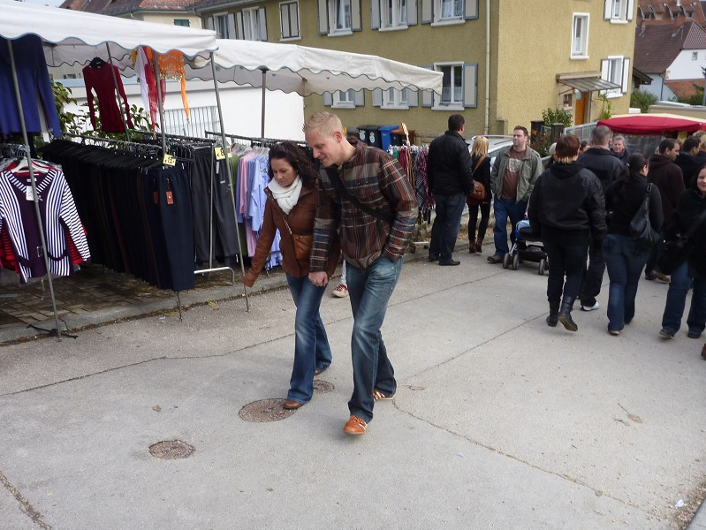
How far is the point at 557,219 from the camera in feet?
21.2

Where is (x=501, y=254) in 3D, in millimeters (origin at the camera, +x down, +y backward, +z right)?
(-143, -9643, 2099)

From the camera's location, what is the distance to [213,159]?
7.35m

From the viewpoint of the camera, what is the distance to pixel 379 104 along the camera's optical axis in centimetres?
2866

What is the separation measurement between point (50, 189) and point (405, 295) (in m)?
3.91

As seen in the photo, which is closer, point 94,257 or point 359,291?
point 359,291

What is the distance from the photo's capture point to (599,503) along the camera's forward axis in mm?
3761

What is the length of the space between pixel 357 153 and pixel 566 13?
26.2 m

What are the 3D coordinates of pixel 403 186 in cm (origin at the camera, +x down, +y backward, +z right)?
(-47, -413, 31)

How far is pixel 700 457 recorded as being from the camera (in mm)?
4353

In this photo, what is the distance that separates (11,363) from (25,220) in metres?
1.28

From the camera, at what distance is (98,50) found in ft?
28.5

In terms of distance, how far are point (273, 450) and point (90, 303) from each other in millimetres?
3748

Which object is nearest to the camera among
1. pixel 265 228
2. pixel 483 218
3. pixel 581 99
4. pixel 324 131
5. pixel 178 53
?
pixel 324 131

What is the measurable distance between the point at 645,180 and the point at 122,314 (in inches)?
206

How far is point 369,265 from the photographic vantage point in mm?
4242

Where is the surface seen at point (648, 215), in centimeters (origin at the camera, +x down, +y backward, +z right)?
(-46, -637, 274)

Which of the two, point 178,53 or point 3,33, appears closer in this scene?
point 3,33

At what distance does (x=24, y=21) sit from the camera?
16.7ft

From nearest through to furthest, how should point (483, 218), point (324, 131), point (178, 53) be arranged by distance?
point (324, 131)
point (178, 53)
point (483, 218)

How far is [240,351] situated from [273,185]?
1.86m

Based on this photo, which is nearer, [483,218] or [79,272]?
[79,272]

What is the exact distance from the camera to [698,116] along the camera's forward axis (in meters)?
17.4
